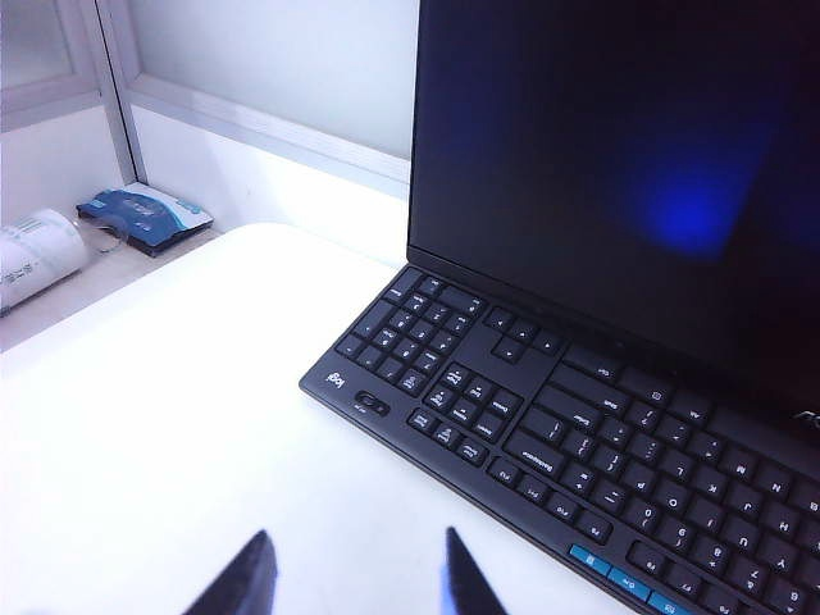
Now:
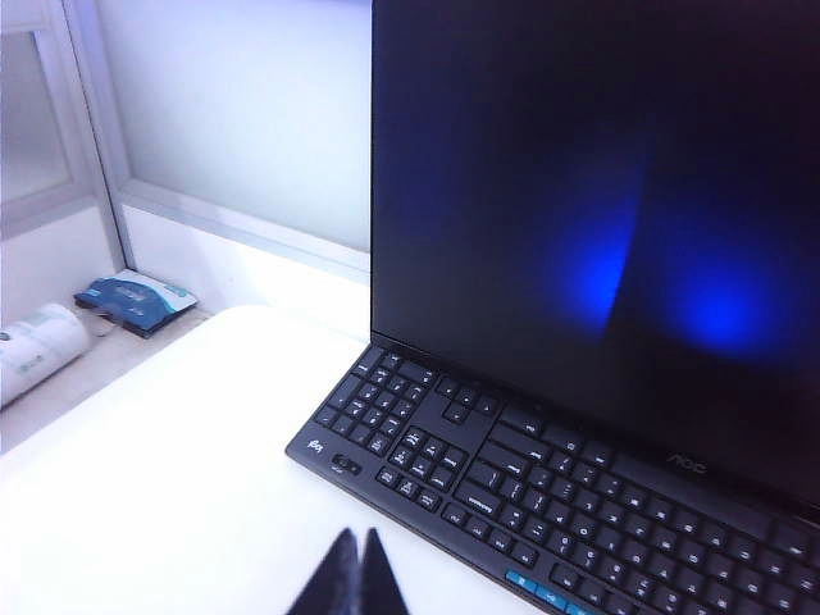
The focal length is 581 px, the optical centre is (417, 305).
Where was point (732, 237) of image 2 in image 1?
out of view
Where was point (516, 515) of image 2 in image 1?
[584, 477]
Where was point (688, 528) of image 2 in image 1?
[813, 506]
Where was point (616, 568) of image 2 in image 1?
[717, 552]
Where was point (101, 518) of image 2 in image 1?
[76, 448]
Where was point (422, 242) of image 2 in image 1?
[481, 122]
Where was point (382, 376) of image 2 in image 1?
[419, 302]
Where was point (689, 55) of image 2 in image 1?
out of view
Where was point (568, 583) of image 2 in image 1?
[652, 567]
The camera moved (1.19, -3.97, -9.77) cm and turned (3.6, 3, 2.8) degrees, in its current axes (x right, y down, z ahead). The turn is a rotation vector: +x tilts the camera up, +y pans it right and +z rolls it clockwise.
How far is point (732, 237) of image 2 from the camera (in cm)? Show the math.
Match in image 1: out of view, so can't triangulate
Depth by eye ≈ 33.9 cm
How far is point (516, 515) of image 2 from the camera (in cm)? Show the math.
Match in image 1: (584, 477)
Lens distortion: small
Without the rotation = (584, 477) rotated by (-3.6, -3, -2.8) degrees = (564, 507)
Parallax in x = 564 − 516 = 48 px
Pixels from centre = 564 − 417 = 147 px
Depth = (focal length × move right − pixels from centre × move ahead) / parallax = (581 × 1.19 − 147 × (-9.77)) / 48 = (691.39 − (-1436.19)) / 48 = 2127.58 / 48 = 44.3 cm
